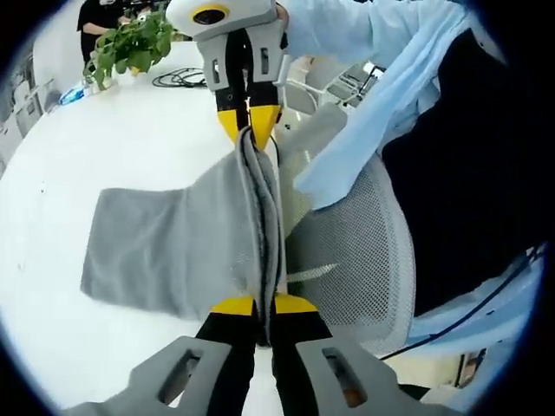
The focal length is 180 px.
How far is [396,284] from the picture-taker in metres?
0.17

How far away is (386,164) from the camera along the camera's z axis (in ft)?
0.81

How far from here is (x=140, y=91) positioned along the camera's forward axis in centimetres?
41.6

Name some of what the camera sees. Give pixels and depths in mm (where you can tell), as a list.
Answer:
- grey towel (174,247): 236 mm
- grey mesh office chair (355,260)
- potted plant (130,43)
- white table (104,130)

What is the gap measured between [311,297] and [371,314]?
10.4 cm

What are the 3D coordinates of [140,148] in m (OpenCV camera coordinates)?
(-0.288, -0.137, 0.309)

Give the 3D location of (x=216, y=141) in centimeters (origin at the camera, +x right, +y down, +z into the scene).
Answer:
(-12.5, -15.6, 37.9)

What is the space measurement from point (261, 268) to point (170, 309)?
182mm

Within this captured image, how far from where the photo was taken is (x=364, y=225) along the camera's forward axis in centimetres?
24.2

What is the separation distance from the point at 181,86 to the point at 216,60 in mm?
529

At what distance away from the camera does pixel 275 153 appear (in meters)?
0.42

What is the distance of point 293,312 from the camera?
0.269 feet

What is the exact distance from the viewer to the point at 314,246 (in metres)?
0.29

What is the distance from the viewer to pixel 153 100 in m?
0.40

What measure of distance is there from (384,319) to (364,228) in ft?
0.43

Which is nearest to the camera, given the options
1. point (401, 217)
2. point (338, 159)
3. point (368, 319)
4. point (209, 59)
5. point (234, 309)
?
point (234, 309)

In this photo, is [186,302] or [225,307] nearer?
[225,307]

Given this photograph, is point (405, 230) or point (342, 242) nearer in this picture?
point (405, 230)
